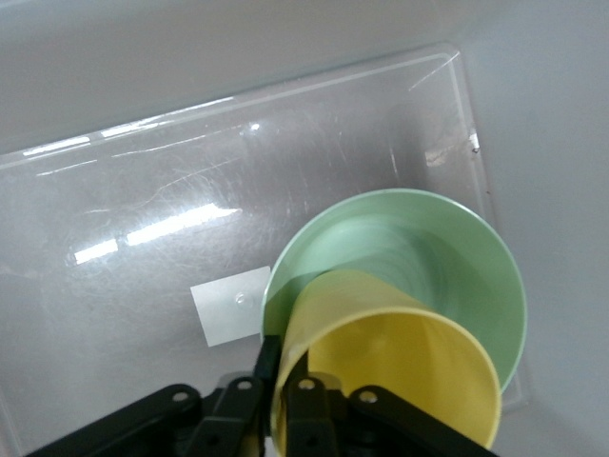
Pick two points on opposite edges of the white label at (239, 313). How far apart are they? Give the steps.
Real size ≈ 3.6 cm
Opposite edges: (229, 276), (246, 336)
Size in pixels = √((246 - 229)² + (336 - 276)²) = 62 px
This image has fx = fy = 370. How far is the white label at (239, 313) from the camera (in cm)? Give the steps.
Depth = focal length · real size / size in pixels = 370 · 3.6 / 62 = 21.5 cm
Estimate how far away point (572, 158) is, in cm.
14.9
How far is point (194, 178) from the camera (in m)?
0.198
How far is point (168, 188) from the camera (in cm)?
19.8
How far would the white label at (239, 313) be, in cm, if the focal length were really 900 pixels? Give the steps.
Depth = focal length · real size / size in pixels = 900 · 3.6 / 62 = 52.3 cm
